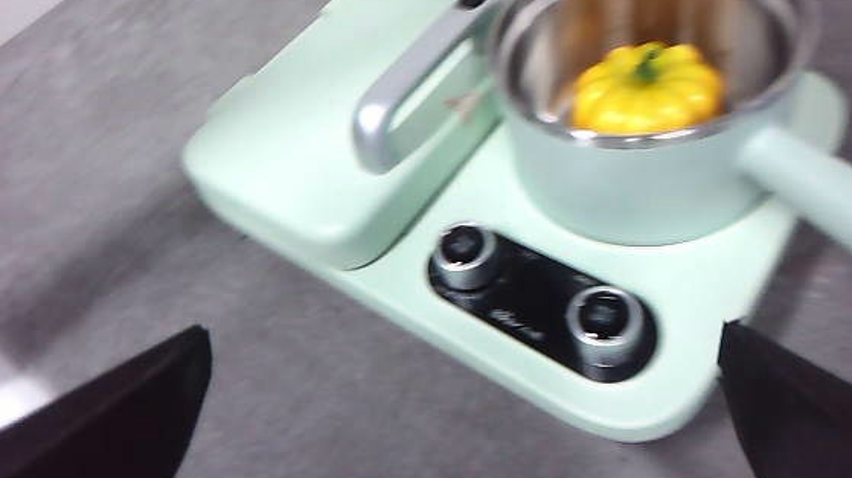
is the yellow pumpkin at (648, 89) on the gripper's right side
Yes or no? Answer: yes
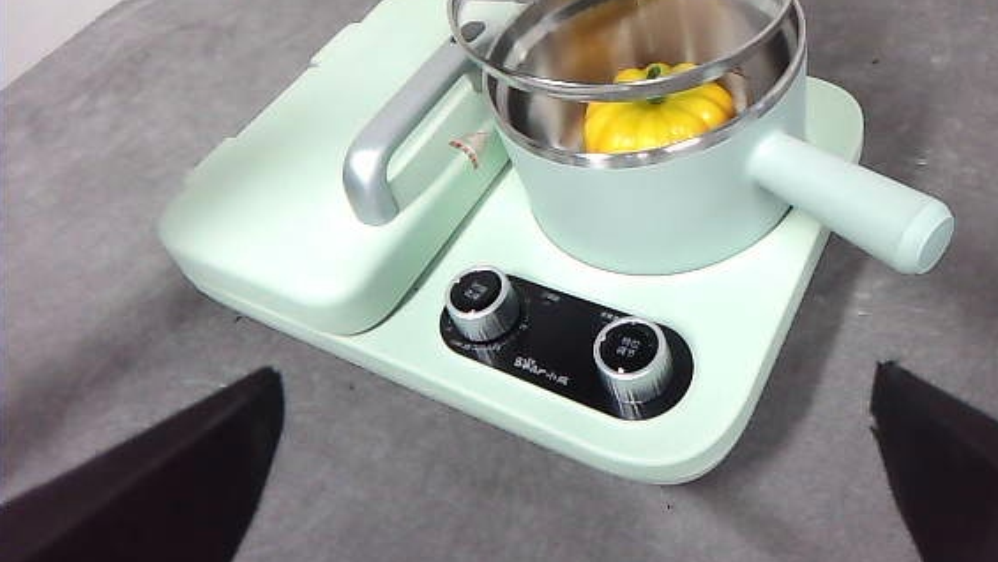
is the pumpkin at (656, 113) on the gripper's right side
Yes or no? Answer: yes
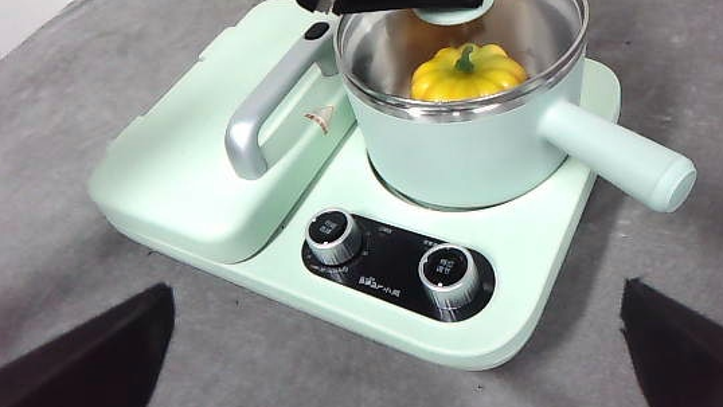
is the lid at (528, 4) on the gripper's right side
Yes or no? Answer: yes
